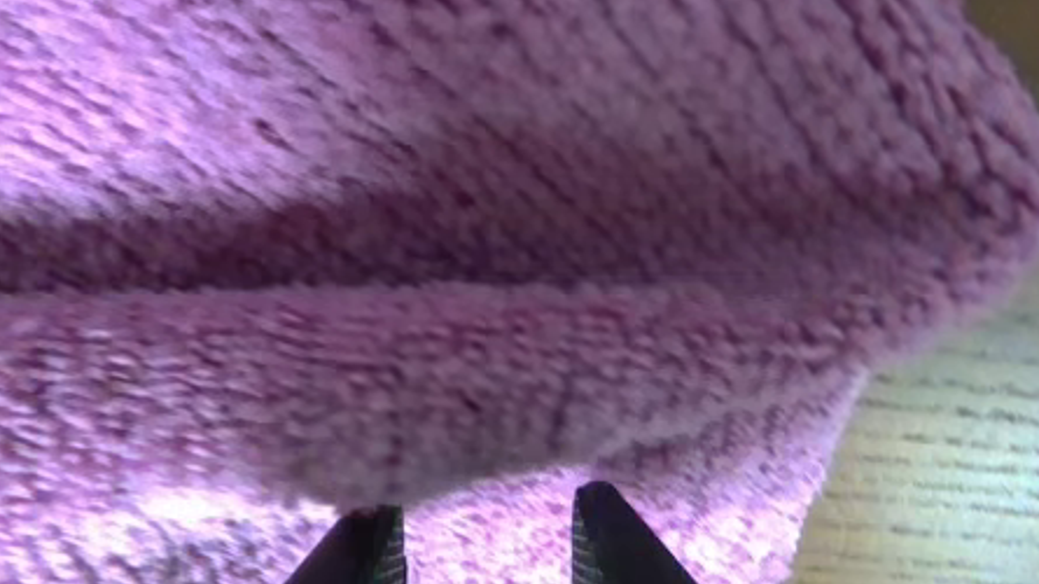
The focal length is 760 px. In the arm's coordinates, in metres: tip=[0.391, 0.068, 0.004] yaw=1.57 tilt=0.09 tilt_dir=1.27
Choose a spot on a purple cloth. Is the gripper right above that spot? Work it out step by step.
Purple cloth: at (323, 183)
Where the gripper would land: (472, 497)
Error right in the picture ≈ -0.017 m
Error up in the picture ≈ 0.045 m
Picture right, in the arm's axes = (cos(yaw), sin(yaw)) = (cos(1.57), sin(1.57)) = (0.001, 1.000)
Picture up, in the arm's axes = (-sin(yaw), cos(yaw)) = (-1.000, 0.001)
Move = error right × picture right + error up × picture up = -0.017 × (0.001, 1.000) + 0.045 × (-1.000, 0.001) = (-0.045, -0.017) m
New position = tip + move = (0.391, 0.068) + (-0.045, -0.017) = (0.346, 0.051) m
Length of the move = √((-0.045)² + (-0.017)²) = 0.048 m
Lined up (within 0.02 m)? 0.048 ≥ 0.02, so no
